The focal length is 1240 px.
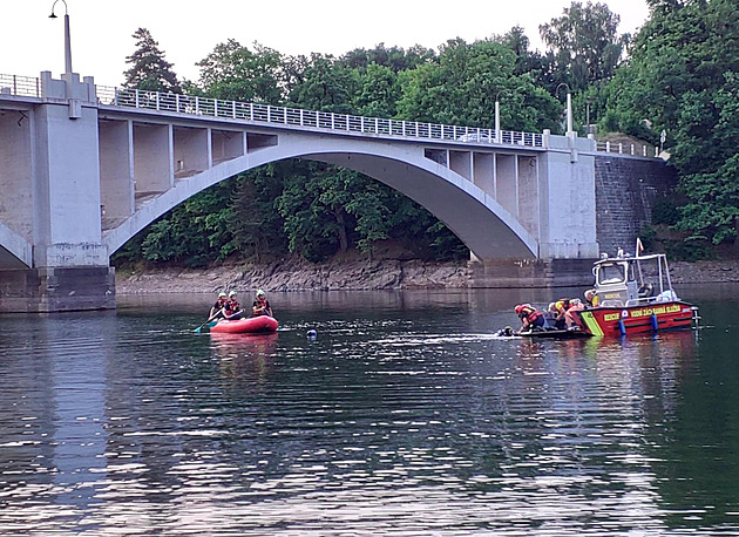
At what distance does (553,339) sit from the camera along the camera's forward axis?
118 feet

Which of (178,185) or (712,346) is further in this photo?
(178,185)

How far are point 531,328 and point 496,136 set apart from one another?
135ft

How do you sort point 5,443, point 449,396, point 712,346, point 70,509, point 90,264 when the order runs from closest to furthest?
point 70,509 → point 5,443 → point 449,396 → point 712,346 → point 90,264

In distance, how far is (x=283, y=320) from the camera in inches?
1975

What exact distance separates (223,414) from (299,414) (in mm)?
1337

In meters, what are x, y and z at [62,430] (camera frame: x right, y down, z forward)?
(-4.83, 2.56, 19.59)

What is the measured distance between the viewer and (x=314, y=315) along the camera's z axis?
174ft

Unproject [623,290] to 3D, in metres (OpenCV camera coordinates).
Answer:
(7.82, 0.67, 38.31)

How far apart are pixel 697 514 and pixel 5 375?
63.5 ft

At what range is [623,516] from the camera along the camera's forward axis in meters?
13.1

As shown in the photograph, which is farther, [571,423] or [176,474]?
[571,423]

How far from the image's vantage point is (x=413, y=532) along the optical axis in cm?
1262

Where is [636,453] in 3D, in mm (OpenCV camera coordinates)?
(3533, 2446, 16469)

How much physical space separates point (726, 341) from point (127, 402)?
18.2 m

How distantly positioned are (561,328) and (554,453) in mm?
20089

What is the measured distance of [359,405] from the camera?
21.9 m

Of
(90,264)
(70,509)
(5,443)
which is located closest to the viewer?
(70,509)

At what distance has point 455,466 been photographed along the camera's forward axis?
52.2ft

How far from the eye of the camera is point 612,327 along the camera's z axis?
36.5 metres

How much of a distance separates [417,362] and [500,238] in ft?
162

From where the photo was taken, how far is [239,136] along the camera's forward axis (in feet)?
196

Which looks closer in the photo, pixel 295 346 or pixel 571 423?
pixel 571 423
